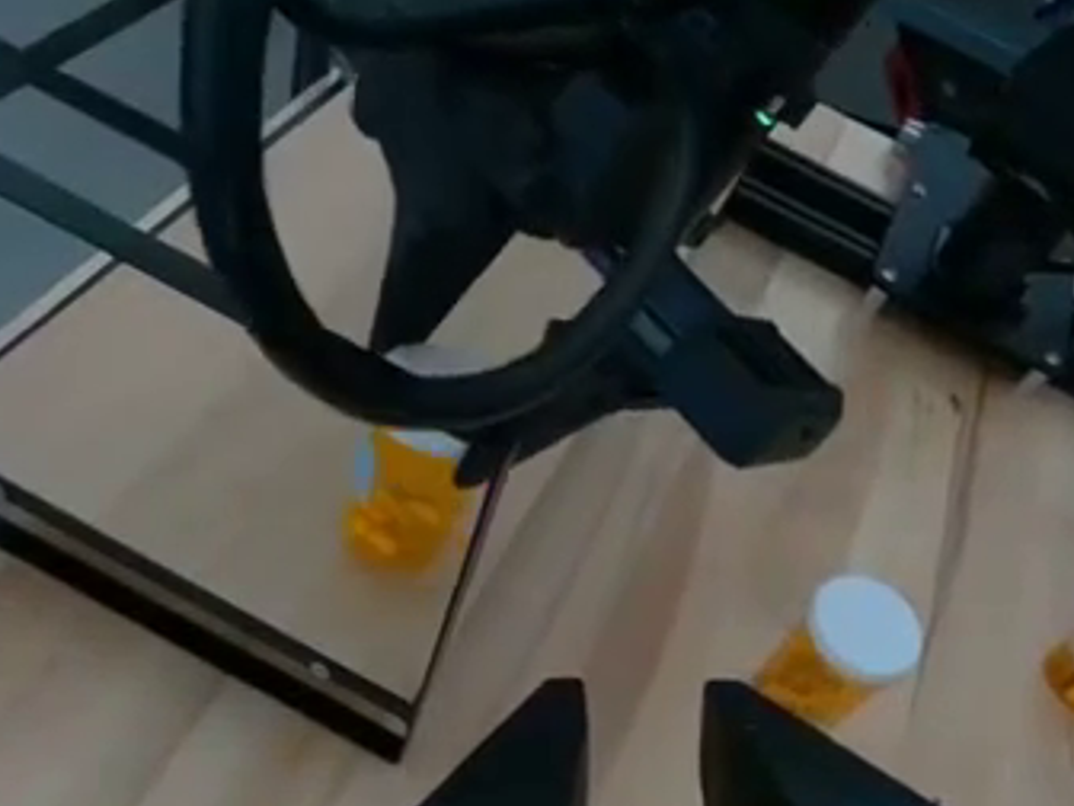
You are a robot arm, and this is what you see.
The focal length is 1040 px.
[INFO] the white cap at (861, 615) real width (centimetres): 4.4
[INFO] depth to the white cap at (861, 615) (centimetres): 39.5
